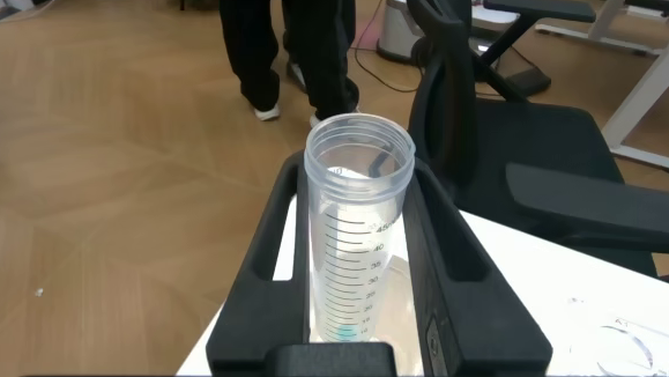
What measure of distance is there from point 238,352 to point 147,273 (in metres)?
1.09

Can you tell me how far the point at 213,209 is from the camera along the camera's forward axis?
1170mm

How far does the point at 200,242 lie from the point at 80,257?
1.090 feet

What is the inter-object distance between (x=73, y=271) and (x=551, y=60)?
2.24m

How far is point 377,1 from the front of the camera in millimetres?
2299

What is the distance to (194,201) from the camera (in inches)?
46.54

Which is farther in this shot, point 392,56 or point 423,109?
point 392,56

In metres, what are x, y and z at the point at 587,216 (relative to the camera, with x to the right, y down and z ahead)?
(0.272, 0.030, 0.408)

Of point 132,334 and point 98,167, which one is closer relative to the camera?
point 132,334

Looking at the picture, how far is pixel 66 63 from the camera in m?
1.62

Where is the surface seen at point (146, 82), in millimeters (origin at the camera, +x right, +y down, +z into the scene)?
(-816, -458, 1570)

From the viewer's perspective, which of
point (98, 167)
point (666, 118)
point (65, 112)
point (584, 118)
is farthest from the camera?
point (666, 118)

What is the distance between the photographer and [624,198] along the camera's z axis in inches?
16.78

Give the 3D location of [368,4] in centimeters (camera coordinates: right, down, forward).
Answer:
(20.5, -113.5, 227.1)

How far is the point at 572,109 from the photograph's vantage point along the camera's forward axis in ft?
2.98

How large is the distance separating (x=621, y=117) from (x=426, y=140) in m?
1.11

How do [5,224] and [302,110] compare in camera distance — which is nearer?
[5,224]

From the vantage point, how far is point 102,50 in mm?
1700

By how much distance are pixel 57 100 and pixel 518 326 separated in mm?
1845

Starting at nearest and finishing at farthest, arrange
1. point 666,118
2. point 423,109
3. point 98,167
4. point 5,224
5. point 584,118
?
point 423,109 → point 584,118 → point 5,224 → point 98,167 → point 666,118

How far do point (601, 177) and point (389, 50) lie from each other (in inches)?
50.12

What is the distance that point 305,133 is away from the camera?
1428mm

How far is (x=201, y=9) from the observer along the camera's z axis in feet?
6.57
